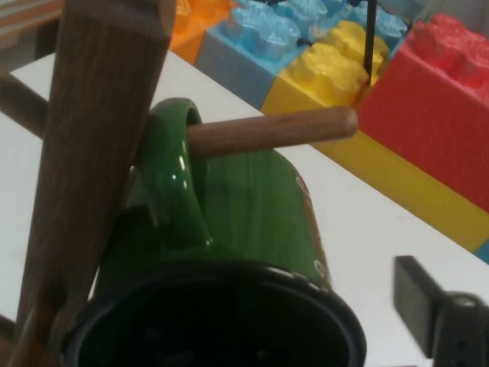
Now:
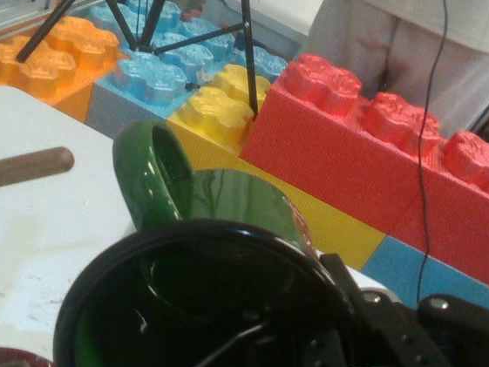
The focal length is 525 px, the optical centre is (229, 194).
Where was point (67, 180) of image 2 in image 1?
hidden
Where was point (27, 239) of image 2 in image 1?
hidden
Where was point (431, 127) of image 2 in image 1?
out of view
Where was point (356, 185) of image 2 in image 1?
[479, 165]
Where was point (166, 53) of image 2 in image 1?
[280, 4]
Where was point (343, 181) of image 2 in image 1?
[466, 160]
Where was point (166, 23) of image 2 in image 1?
out of view
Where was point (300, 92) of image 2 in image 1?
[431, 58]
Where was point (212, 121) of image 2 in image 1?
[324, 82]
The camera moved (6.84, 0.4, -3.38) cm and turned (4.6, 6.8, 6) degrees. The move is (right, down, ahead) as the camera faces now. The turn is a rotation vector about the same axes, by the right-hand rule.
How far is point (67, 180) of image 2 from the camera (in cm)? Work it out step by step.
In image 1: hidden, so can't triangulate
Depth by eye ≈ 60.7 cm
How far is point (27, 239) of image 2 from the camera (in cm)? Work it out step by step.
In image 1: hidden, so can't triangulate
Depth by eye ≈ 52.8 cm
